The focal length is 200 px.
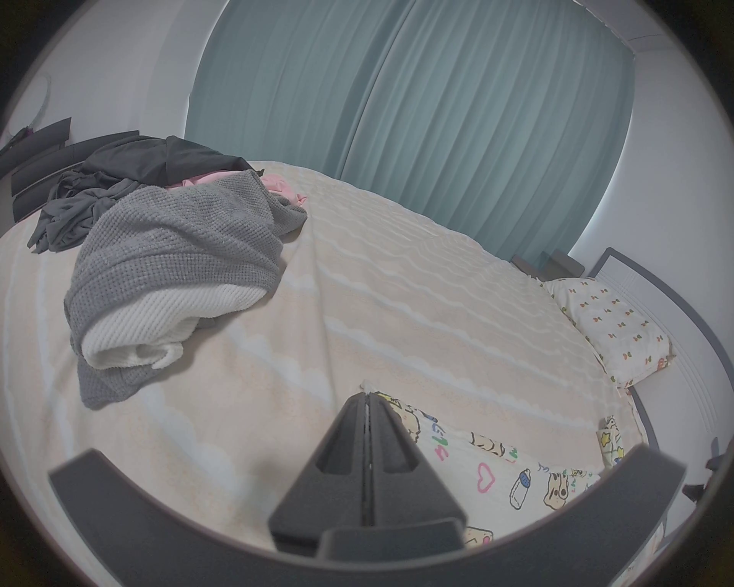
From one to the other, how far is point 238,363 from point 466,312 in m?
0.301

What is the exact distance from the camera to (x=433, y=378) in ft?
0.549

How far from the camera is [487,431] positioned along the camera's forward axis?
13.4 centimetres

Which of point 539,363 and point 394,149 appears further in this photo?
point 394,149

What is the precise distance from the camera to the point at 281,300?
168mm

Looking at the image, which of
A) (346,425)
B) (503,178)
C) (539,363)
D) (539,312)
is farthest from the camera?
(503,178)

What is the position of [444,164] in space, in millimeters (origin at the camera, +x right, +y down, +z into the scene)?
(466, -766, 1003)

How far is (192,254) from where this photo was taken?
10.2 centimetres

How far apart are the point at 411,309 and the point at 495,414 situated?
0.490ft

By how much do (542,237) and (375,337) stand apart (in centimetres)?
159.3

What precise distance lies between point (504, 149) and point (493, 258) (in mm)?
738

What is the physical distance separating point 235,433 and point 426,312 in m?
0.231

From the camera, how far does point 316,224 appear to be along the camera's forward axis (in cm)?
35.7

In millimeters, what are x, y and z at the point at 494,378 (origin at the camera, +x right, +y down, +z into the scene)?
(147, 97, 191)

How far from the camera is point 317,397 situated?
4.53 inches

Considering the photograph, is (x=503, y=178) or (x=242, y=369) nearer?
(x=242, y=369)

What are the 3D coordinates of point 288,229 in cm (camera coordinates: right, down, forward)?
(-11.0, -9.1, 26.5)

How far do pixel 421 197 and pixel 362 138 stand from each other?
0.514 m

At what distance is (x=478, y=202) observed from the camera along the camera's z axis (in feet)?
3.516

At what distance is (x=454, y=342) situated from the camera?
219 mm

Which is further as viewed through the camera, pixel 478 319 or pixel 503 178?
pixel 503 178

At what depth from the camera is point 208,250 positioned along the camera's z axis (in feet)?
0.374

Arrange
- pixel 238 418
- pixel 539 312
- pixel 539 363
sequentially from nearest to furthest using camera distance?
1. pixel 238 418
2. pixel 539 363
3. pixel 539 312
